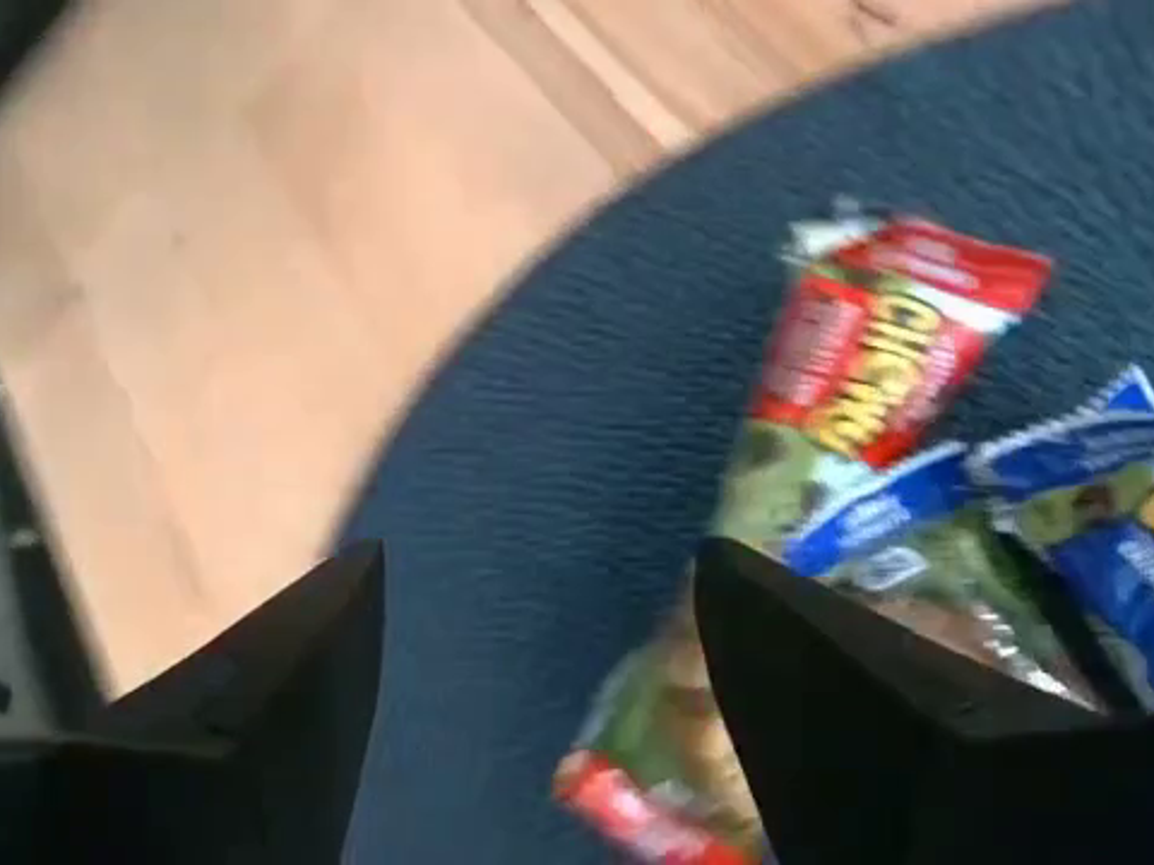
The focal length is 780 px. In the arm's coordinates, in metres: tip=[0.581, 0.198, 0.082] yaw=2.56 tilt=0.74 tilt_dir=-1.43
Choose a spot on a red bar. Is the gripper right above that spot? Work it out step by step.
Red bar: pixel (885, 325)
Going straight down, the gripper lands at: (685, 567)
Offset right in the picture: about 0.044 m
Offset up in the picture: about 0.044 m
Picture right, in the arm's axes = (cos(yaw), sin(yaw)) = (cos(2.56), sin(2.56)) = (-0.836, 0.549)
Picture up, in the arm's axes = (-sin(yaw), cos(yaw)) = (-0.549, -0.836)
Move = offset right * picture right + offset up * picture up = 0.044 * (-0.836, 0.549) + 0.044 * (-0.549, -0.836) = (-0.061, -0.013) m
New position = tip + move = (0.581, 0.198) + (-0.061, -0.013) = (0.520, 0.185) m
Distance to move = sqrt((-0.061)^2 + (-0.013)^2) = 0.062 m
Lined up (within 0.02 m)? 0.062 >= 0.02, so no
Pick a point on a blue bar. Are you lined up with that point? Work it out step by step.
Blue bar: pixel (1128, 541)
Going straight down, the gripper lands at: (685, 567)
Offset right in the picture: about 0.075 m
Offset up in the picture: about 0.004 m
Picture right, in the arm's axes = (cos(yaw), sin(yaw)) = (cos(2.56), sin(2.56)) = (-0.836, 0.549)
Picture up, in the arm's axes = (-sin(yaw), cos(yaw)) = (-0.549, -0.836)
Move = offset right * picture right + offset up * picture up = 0.075 * (-0.836, 0.549) + 0.004 * (-0.549, -0.836) = (-0.065, 0.038) m
New position = tip + move = (0.581, 0.198) + (-0.065, 0.038) = (0.516, 0.236) m
Distance to move = sqrt((-0.065)^2 + 0.038^2) = 0.075 m
Lined up (within 0.02 m)? 0.075 >= 0.02, so no
